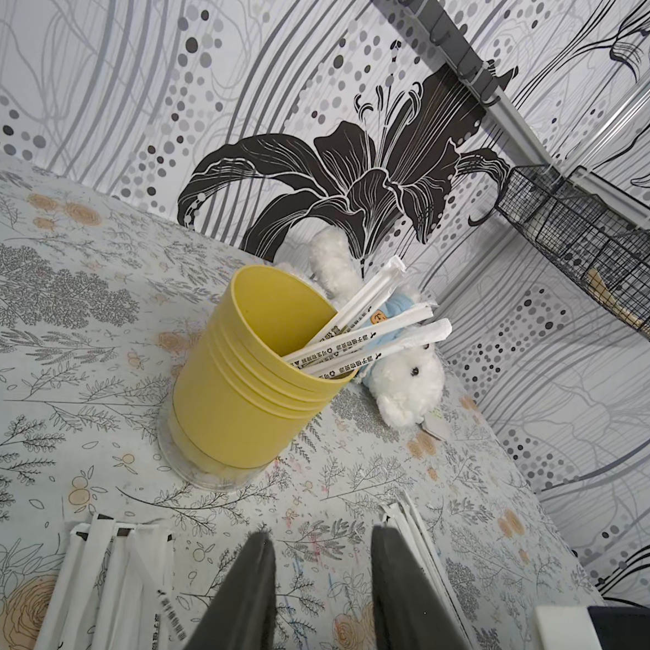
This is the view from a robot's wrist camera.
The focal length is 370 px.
How far do I shift left or right to line up with the mustard-yellow cylindrical cup, in millimeters?
Left: 49 mm.
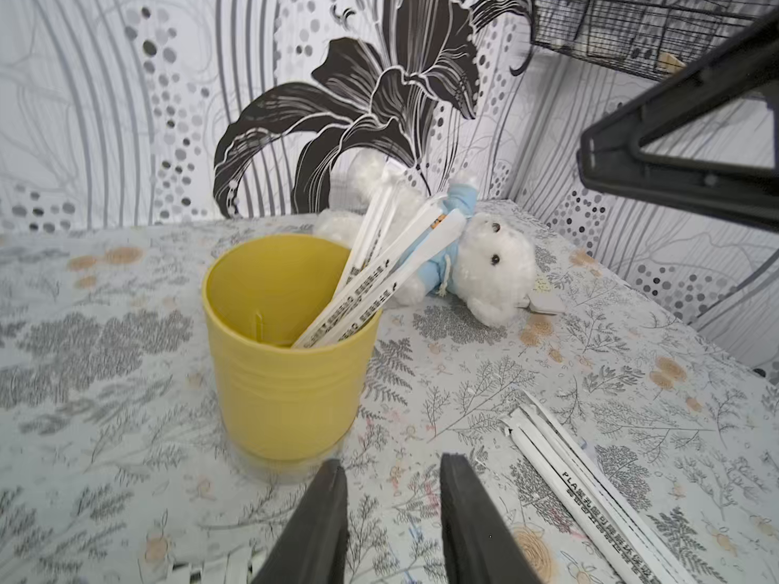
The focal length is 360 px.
How far do I shift left or right to line up with the mustard-yellow cup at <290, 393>, in millimeters?
Left: 59 mm.
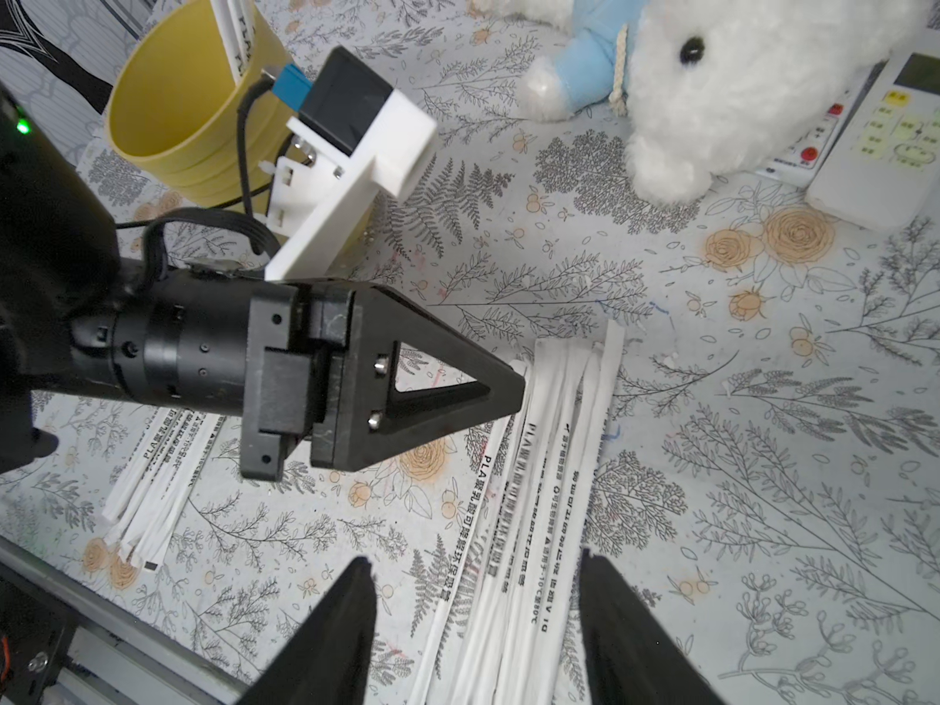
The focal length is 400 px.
How far do I shift left or right to line up with the white remote at <896, 145>, in millimeters?
Right: 252 mm.
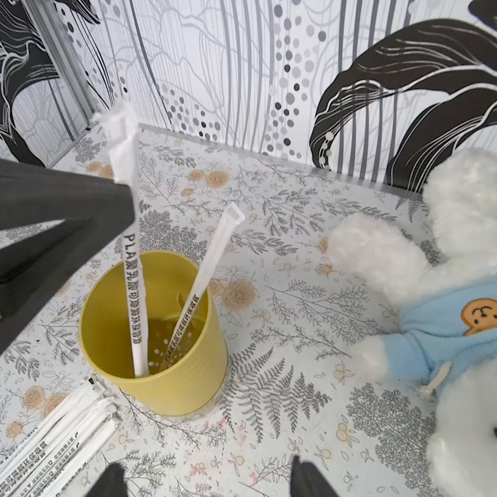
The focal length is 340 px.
How far do I shift left or right to line up with the blue shirt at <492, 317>, in millimeters?
Right: 239 mm.
